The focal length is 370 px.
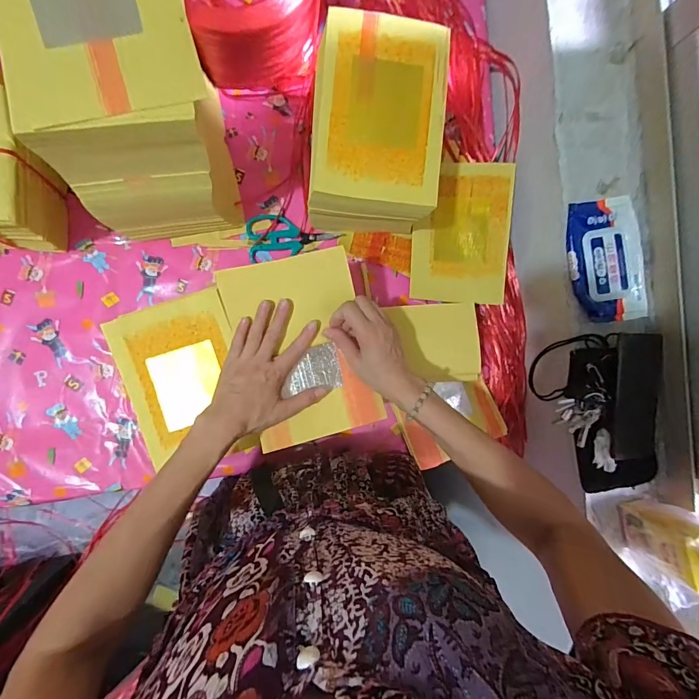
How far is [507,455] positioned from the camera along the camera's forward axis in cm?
40.1

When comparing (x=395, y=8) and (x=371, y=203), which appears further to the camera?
(x=395, y=8)

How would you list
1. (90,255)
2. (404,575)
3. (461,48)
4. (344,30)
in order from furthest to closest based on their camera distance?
1. (461,48)
2. (90,255)
3. (344,30)
4. (404,575)

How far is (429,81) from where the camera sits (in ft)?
1.54

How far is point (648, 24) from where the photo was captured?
0.50 m

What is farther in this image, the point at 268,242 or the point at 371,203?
the point at 268,242

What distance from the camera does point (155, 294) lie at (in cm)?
58.4

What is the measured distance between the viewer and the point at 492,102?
26.18 inches

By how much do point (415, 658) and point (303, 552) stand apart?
0.363 ft

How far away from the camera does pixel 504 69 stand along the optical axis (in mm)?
626

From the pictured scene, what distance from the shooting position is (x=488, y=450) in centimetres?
40.4

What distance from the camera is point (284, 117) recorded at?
0.61 m

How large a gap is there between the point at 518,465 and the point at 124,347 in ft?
1.68

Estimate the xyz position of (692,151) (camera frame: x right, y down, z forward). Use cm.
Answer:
(42.1, -24.3, 45.7)

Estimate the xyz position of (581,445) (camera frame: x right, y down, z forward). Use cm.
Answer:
(31.8, 13.2, 51.1)

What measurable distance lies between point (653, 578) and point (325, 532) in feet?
1.56

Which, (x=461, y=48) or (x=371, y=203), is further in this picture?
(x=461, y=48)

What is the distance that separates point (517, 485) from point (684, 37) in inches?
22.99

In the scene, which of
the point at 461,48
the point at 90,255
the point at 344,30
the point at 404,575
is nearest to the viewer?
the point at 404,575

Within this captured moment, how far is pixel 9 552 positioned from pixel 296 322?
140.2cm

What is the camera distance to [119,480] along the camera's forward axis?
0.57 meters

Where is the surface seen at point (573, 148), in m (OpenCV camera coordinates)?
(0.322, -0.289, 0.535)

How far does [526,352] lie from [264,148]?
552mm
